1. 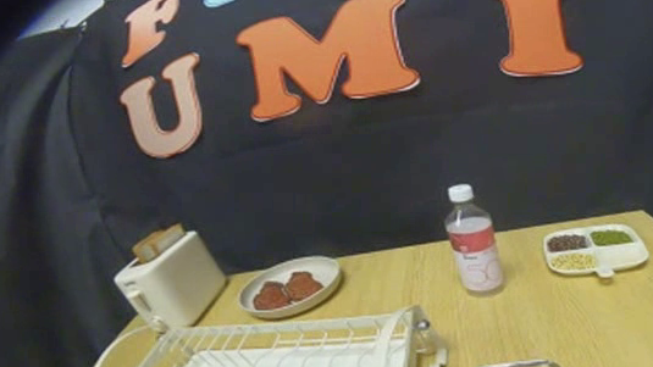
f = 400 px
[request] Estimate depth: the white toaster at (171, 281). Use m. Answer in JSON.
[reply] {"result_m": 0.667}
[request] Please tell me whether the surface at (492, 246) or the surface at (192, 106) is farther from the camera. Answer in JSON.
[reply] {"result": "surface at (192, 106)"}
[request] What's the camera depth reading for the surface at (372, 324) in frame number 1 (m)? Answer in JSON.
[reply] {"result_m": 0.427}
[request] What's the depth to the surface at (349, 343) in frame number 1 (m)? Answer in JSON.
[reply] {"result_m": 0.464}
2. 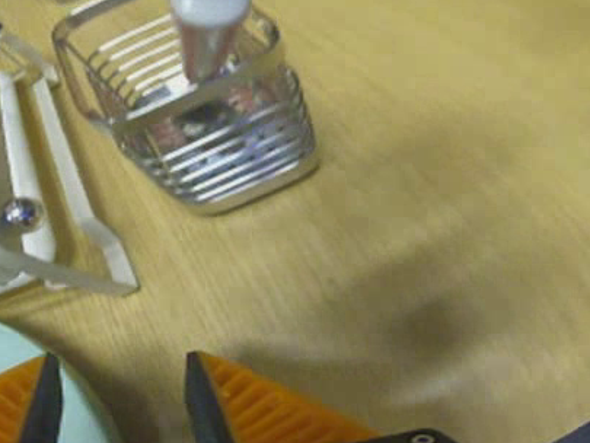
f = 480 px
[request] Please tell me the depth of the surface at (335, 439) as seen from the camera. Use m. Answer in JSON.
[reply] {"result_m": 0.100}
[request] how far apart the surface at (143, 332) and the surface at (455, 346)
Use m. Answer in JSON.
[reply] {"result_m": 0.136}
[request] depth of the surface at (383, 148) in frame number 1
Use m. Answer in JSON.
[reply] {"result_m": 0.808}
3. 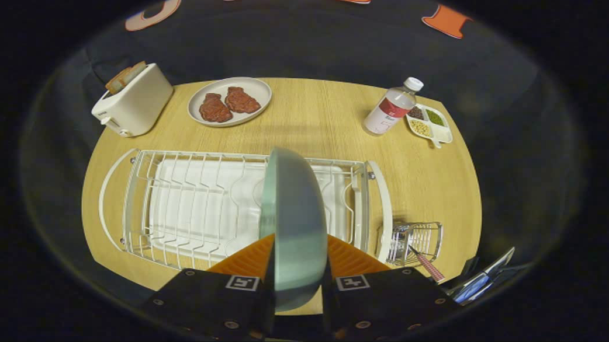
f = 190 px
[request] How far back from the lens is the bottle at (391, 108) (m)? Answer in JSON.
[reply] {"result_m": 0.304}
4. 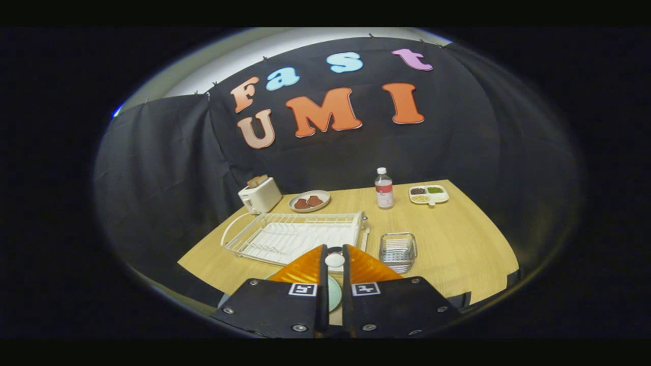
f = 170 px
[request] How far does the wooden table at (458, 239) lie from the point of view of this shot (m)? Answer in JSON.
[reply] {"result_m": 0.322}
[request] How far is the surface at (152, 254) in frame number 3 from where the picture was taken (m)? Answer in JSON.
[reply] {"result_m": 0.247}
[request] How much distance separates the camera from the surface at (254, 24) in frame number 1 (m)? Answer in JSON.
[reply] {"result_m": 0.833}
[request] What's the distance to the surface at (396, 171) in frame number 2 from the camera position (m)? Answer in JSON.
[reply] {"result_m": 0.216}
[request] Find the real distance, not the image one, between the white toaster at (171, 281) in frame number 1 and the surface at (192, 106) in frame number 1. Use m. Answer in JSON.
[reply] {"result_m": 0.481}
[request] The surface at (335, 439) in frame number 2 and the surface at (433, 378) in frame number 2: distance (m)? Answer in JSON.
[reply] {"result_m": 0.094}
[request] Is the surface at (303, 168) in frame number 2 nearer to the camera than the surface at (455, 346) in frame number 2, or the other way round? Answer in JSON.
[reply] {"result": "surface at (455, 346) in frame number 2"}
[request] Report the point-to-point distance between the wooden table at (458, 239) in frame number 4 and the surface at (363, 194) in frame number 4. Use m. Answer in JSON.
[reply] {"result_m": 0.475}
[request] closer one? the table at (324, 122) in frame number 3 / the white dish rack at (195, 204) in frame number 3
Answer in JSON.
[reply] {"result": "white dish rack"}
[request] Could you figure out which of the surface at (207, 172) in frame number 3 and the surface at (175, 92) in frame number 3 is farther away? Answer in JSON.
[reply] {"result": "surface at (175, 92) in frame number 3"}
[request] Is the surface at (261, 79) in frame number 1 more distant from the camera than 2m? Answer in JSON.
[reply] {"result": false}
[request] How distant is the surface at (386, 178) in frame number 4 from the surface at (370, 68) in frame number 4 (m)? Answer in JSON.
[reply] {"result_m": 0.649}
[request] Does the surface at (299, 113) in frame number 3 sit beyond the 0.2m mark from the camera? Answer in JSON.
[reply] {"result": true}
